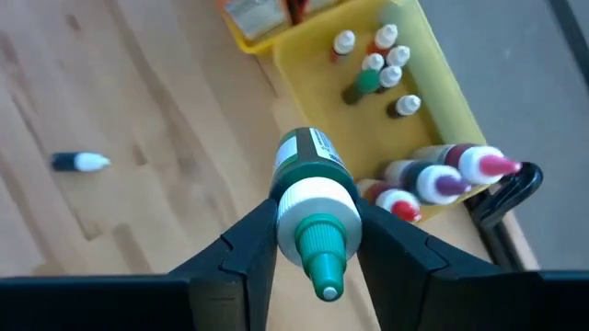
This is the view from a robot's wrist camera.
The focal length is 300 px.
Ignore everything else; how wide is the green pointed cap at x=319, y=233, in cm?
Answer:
about 1.1 centimetres
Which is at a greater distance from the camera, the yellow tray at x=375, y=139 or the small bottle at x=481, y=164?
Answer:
the yellow tray
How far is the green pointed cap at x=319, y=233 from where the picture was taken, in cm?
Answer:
about 8.3 centimetres
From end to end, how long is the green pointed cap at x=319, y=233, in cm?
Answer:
about 2.4 centimetres
